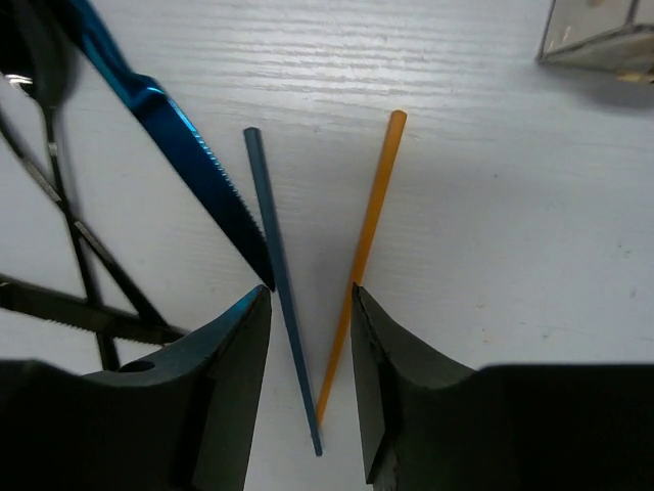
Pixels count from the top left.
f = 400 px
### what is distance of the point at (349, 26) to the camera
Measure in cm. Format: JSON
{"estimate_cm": 17.5}

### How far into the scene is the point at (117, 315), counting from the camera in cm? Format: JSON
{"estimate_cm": 21.8}

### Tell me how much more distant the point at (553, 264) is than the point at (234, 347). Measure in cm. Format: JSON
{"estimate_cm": 11.1}

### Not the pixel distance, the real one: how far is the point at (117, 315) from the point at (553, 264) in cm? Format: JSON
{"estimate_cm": 23.3}

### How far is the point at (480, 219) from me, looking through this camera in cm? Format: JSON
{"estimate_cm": 19.7}

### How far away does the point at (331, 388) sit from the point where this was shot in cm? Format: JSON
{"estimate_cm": 23.0}

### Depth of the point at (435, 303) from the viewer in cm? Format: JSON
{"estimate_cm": 21.2}

